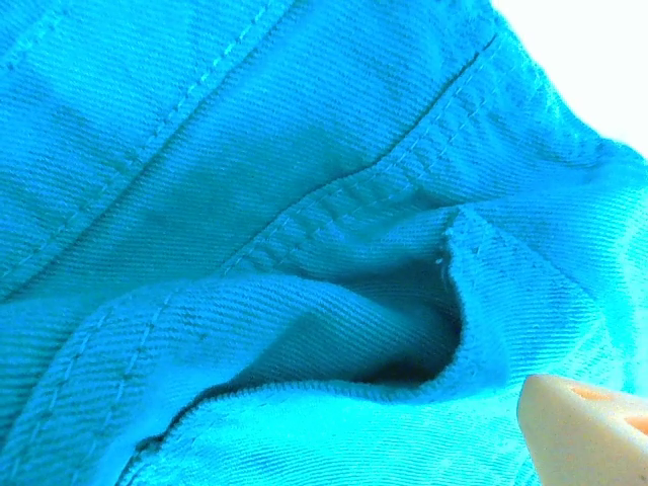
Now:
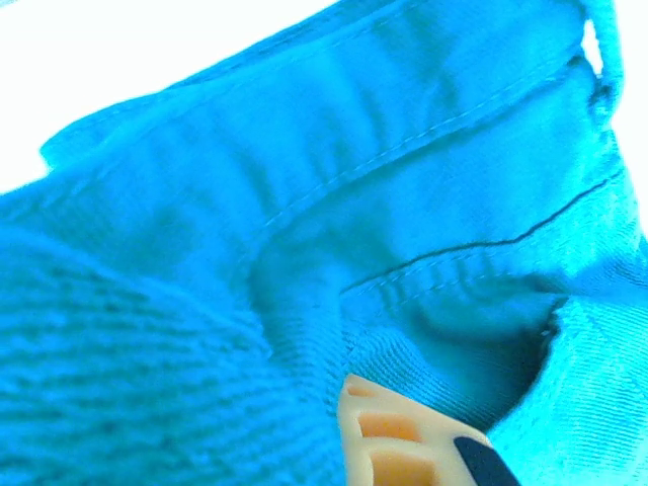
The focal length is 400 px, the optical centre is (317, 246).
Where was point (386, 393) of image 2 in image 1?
moved
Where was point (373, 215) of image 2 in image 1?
[205, 142]
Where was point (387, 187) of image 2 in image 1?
[217, 107]
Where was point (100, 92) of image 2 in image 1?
out of view
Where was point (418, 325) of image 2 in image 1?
[284, 262]
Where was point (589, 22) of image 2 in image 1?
out of view
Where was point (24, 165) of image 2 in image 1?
out of view
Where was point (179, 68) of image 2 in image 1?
out of view
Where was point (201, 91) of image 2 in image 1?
out of view
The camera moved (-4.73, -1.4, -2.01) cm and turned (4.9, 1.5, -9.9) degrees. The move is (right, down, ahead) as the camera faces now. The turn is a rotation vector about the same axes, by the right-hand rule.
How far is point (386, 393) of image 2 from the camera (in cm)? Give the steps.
Match in image 1: it moved, so can't triangulate
Estimated depth ≈ 7.9 cm
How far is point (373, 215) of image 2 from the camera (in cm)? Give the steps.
Match in image 1: (205, 142)
Lens distortion: small
Without the rotation = (205, 142) rotated by (-4.9, -1.5, 9.9) degrees = (213, 159)
Disparity in x = 213 - 373 = -160 px
Pixels from centre = 213 - 317 = -104 px
Depth = (focal length * move right - pixels from centre * move ahead) / disparity = (400 * (-4.73) - (-104) * (-2.01)) / (-160) = (-1892 - 209.04) / (-160) = -2101.04 / (-160) = 13.1 cm
